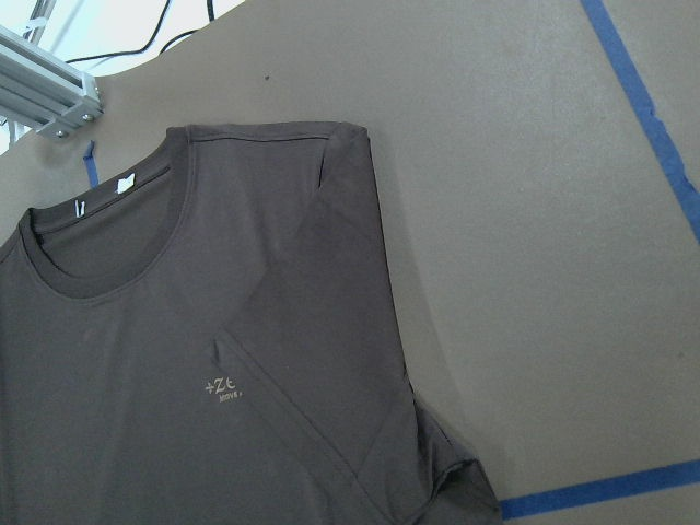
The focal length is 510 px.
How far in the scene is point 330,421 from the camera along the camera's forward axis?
1.029ft

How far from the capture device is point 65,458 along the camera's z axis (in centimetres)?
39.8

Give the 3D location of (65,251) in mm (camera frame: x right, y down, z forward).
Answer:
(-251, -9, 444)

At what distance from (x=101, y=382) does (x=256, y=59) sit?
0.28m

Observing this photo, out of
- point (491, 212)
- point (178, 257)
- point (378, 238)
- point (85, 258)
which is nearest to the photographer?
point (491, 212)

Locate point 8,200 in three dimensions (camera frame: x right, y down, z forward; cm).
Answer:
(-33.2, -5.8, 48.8)

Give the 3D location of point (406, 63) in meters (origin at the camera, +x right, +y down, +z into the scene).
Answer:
(0.037, -0.134, 0.343)

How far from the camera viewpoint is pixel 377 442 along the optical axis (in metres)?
0.29

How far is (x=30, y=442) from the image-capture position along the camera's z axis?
0.42 m

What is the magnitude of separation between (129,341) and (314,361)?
0.16 metres

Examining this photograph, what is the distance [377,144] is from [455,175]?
5.9 centimetres

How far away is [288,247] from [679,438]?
0.816 ft

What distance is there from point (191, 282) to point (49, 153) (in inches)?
8.78

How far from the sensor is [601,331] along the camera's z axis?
267 mm

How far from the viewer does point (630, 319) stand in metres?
0.26

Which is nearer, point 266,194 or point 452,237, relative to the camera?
point 452,237

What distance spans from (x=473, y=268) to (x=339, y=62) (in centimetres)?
18.1

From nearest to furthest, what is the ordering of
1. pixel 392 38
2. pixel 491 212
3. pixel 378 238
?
pixel 491 212 < pixel 378 238 < pixel 392 38

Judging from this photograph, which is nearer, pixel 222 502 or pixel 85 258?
pixel 222 502

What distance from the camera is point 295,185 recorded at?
14.13 inches

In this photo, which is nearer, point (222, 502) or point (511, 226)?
point (511, 226)

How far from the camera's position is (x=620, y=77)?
11.29 inches

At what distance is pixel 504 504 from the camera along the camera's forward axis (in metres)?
0.27
